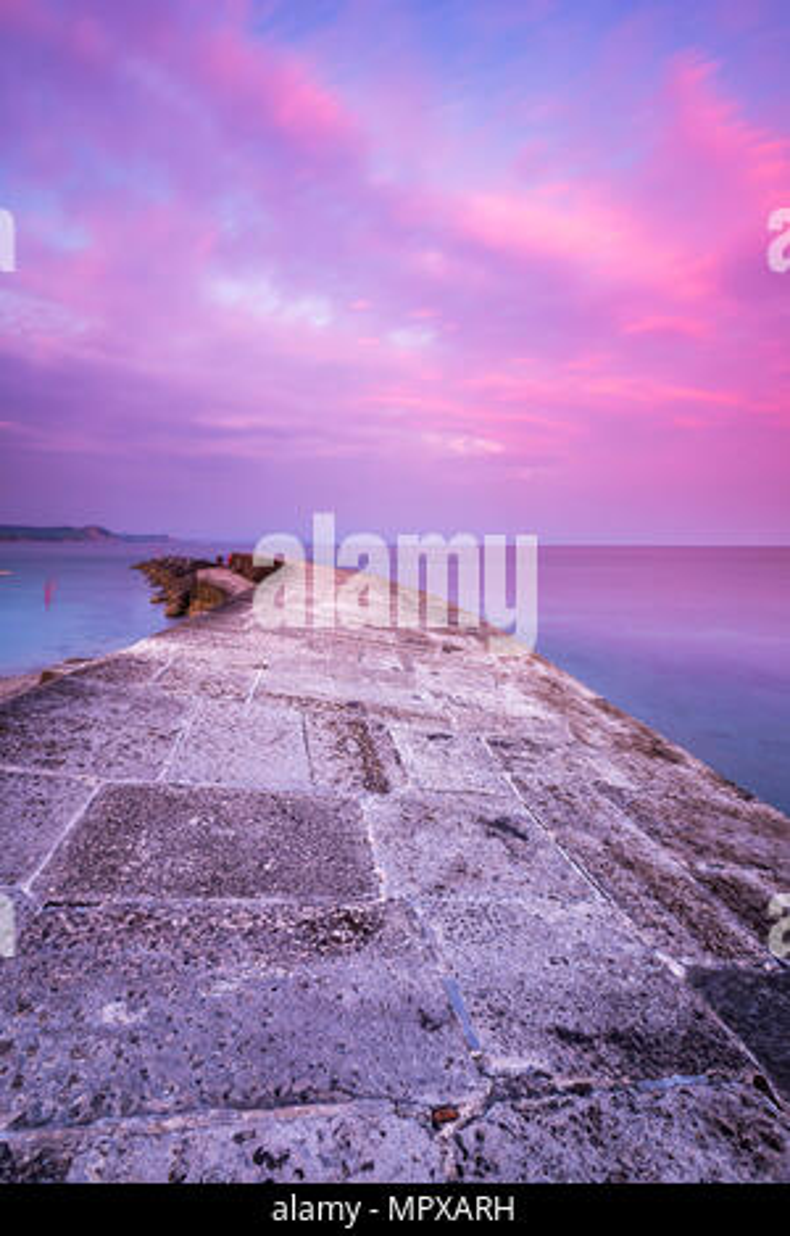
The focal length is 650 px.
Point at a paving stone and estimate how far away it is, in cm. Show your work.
Position in the image: (211, 847)
Edges: (59, 849), (369, 847)
Span in pixels = √((369 − 59)² + (849 − 847)²) = 310 px
Physical span ≈ 110.0 cm
Distance from the camera = focal length × physical span ÷ span in pixels = 650 × 110.0 ÷ 310 = 230.6 cm
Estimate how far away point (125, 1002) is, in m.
1.674
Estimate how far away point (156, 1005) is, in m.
1.686
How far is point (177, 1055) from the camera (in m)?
1.572
